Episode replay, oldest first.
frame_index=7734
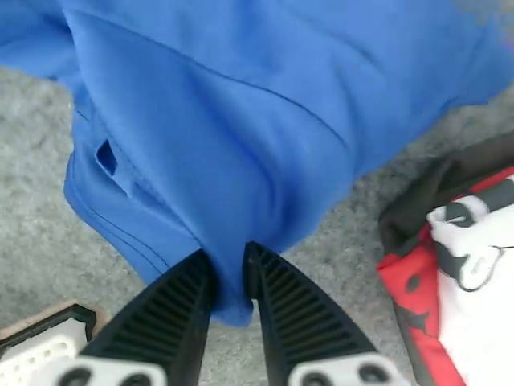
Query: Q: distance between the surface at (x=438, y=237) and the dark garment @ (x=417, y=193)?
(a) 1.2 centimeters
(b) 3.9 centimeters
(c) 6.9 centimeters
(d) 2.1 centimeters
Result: (b) 3.9 centimeters
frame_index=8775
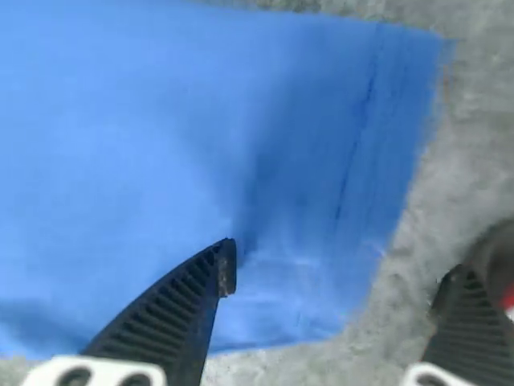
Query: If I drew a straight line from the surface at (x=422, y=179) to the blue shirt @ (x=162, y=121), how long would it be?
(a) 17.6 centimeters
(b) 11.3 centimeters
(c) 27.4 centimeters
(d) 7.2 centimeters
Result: (b) 11.3 centimeters
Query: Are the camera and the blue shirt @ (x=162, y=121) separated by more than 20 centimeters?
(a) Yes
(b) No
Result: (b) No
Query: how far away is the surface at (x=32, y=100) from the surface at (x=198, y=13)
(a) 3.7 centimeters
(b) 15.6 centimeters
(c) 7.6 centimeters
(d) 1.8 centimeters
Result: (c) 7.6 centimeters
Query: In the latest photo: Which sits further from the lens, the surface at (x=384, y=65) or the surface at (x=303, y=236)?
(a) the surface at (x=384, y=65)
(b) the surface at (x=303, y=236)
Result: (b) the surface at (x=303, y=236)
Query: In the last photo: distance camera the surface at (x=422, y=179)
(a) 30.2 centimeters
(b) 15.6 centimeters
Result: (b) 15.6 centimeters
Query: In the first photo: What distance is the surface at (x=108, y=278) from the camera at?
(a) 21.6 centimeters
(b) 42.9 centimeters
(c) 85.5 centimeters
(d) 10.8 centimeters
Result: (a) 21.6 centimeters
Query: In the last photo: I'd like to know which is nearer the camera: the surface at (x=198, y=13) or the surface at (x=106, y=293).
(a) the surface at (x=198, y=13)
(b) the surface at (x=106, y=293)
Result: (a) the surface at (x=198, y=13)
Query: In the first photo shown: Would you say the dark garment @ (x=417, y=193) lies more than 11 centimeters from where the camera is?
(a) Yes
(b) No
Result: (a) Yes
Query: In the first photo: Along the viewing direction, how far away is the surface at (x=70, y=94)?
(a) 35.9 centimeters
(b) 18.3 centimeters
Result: (b) 18.3 centimeters
